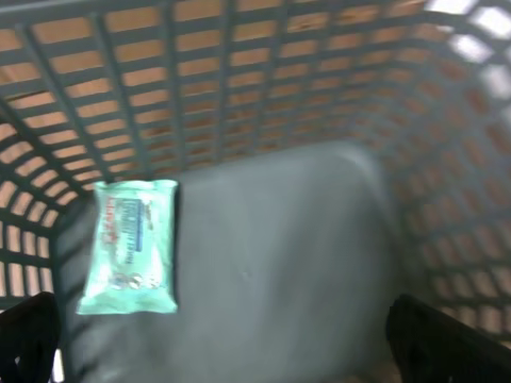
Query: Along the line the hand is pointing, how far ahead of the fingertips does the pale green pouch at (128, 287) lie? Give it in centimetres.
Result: About 17.1 centimetres.
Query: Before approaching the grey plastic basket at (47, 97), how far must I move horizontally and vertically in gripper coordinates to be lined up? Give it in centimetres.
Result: Left 10.9 centimetres, up 3.0 centimetres.
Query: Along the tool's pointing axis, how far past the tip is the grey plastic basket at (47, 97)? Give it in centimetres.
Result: About 14.9 centimetres.
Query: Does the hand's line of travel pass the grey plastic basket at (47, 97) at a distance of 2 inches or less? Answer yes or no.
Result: No.
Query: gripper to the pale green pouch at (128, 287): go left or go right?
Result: Left.
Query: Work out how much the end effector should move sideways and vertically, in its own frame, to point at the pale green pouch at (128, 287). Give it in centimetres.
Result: Left 8.5 centimetres, down 14.3 centimetres.
